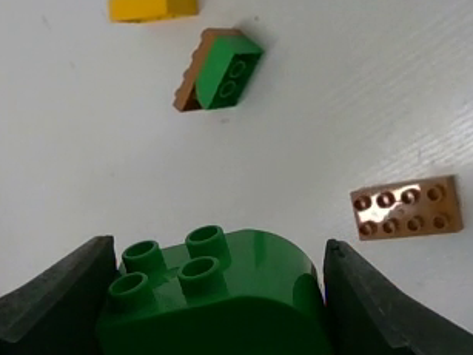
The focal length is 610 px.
<question>Pulling a string tight with the flat brown brick located at x=407, y=207 as the anchor and the green-and-brown brick located at x=225, y=70 as the far end, which way does it stretch in the image, right or left?</question>
<answer>left</answer>
<question>If someone named the wrong side of the green-and-brown brick located at x=225, y=70 for the flat brown brick located at x=407, y=207 from the camera's view, which side would a correction say: left or right?</question>
<answer>right</answer>
